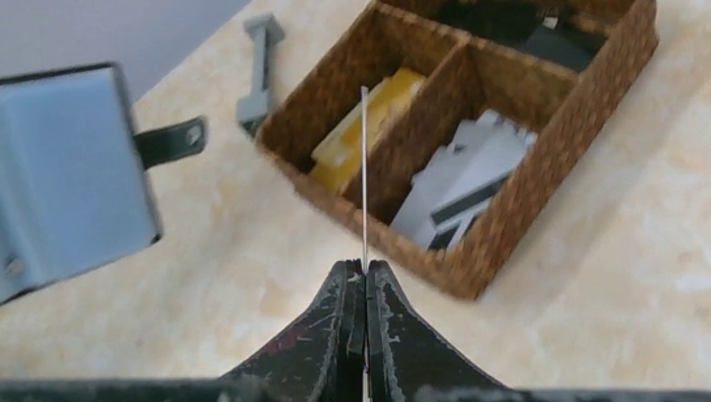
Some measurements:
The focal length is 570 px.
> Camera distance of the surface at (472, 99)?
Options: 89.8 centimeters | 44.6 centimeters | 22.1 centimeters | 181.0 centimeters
44.6 centimeters
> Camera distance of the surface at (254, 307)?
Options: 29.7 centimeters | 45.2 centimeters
45.2 centimeters
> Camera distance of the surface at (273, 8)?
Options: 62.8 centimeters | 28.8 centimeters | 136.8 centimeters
62.8 centimeters
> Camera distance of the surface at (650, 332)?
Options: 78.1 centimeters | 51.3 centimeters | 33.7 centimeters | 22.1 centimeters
33.7 centimeters
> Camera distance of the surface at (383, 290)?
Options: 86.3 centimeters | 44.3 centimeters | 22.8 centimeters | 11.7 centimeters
11.7 centimeters
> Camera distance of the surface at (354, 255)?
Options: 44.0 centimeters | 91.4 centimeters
44.0 centimeters
